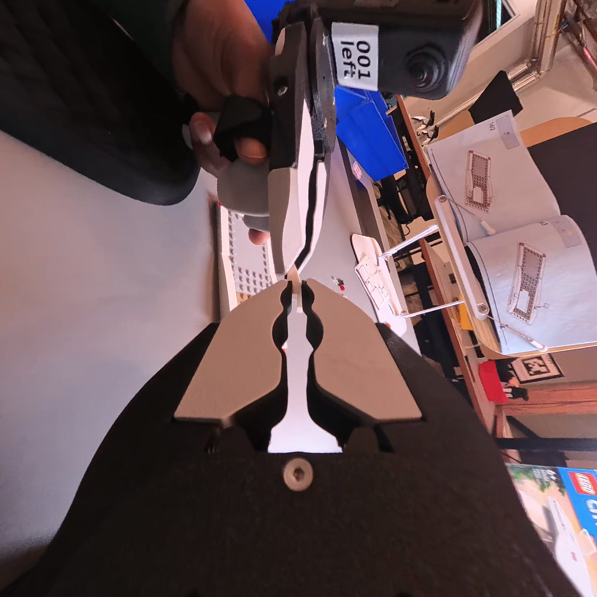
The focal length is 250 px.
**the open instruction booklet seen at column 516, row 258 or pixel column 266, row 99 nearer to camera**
pixel column 266, row 99

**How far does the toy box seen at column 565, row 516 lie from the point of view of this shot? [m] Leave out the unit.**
0.407

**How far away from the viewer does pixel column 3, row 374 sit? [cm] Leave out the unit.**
10.6

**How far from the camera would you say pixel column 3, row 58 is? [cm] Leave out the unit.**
12.2

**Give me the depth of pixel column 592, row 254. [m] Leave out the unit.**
0.344

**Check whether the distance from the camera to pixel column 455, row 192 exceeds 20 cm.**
yes

